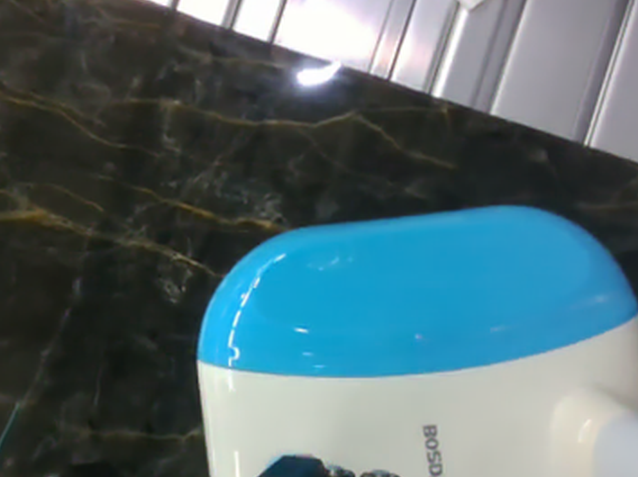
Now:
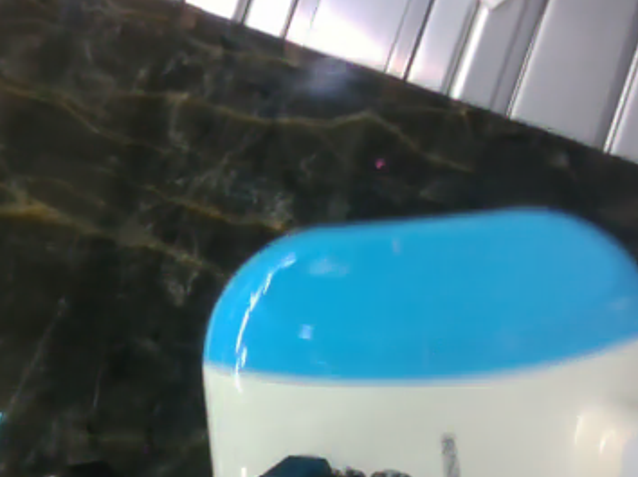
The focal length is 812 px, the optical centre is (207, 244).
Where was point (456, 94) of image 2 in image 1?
[438, 92]
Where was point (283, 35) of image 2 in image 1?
[271, 39]
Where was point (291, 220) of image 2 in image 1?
[279, 219]
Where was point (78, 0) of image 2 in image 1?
[73, 12]
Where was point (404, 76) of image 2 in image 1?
[388, 76]
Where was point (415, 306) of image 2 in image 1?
[399, 301]
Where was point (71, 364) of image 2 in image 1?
[74, 361]
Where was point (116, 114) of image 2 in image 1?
[111, 122]
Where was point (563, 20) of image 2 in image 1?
[541, 21]
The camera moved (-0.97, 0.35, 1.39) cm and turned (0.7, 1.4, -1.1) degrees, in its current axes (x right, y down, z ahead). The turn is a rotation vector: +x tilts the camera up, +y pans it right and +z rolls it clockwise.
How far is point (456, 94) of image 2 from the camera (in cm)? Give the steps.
In image 1: (438, 92)
Lens distortion: small
With the camera's turn undone = (438, 92) rotated by (-0.7, -1.4, 1.1) degrees = (419, 107)
Parallax in x = 419 − 456 = -37 px
Pixels from centre = 419 − 207 = 212 px
Depth = (focal length × move right − pixels from centre × move ahead) / parallax = (812 × (-0.97) − 212 × 1.39) / (-37) = (-787.64 − 294.68) / (-37) = -1082.32 / (-37) = 29.3 cm
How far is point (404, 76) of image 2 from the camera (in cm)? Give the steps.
In image 1: (388, 76)
Lens distortion: small
With the camera's turn undone = (388, 76) rotated by (-0.7, -1.4, 1.1) degrees = (370, 90)
Parallax in x = 370 − 404 = -34 px
Pixels from centre = 370 − 207 = 163 px
Depth = (focal length × move right − pixels from centre × move ahead) / parallax = (812 × (-0.97) − 163 × 1.39) / (-34) = (-787.64 − 226.57) / (-34) = -1014.21 / (-34) = 29.8 cm
